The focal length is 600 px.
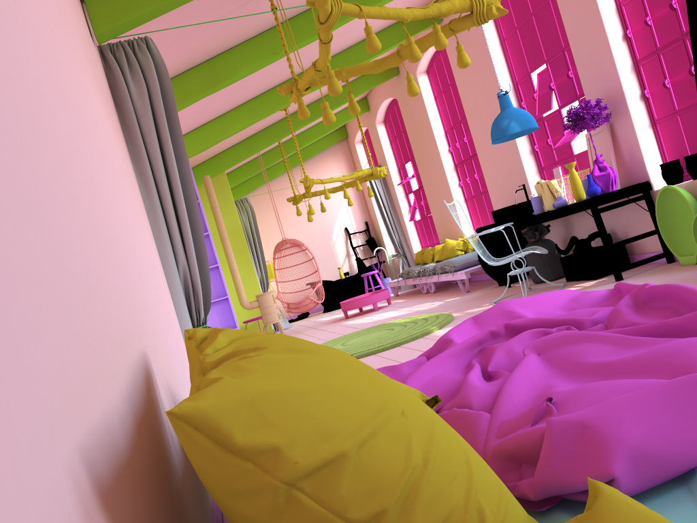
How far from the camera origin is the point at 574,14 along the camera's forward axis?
20.1 feet

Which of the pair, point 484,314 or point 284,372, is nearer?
point 284,372

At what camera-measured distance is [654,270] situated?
5.64 meters

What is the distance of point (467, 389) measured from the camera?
1803 millimetres

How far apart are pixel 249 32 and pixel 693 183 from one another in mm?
4299

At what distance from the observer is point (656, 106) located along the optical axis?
5.74 meters

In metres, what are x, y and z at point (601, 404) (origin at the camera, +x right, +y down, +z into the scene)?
(0.55, 0.29, 1.31)

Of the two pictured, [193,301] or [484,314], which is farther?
[193,301]

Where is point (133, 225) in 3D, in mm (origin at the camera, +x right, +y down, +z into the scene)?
(-948, -188, 2664)

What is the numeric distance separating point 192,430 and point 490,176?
8.31m

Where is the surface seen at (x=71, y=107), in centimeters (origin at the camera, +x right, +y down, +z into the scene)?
(-80, -46, 175)

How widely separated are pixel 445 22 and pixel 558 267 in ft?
13.1

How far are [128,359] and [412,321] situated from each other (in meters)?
5.51

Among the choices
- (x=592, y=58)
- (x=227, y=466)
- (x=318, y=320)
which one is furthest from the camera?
(x=318, y=320)

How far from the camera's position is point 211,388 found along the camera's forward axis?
848 mm

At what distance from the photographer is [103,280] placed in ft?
4.59

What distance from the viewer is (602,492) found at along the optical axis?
104 centimetres

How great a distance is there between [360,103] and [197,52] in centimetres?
734

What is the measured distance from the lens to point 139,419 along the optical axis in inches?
52.0

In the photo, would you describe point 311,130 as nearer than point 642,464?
No

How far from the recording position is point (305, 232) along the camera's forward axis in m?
14.4

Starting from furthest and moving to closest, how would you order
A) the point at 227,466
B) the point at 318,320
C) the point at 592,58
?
the point at 318,320, the point at 592,58, the point at 227,466

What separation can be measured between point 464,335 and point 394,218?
10277 mm
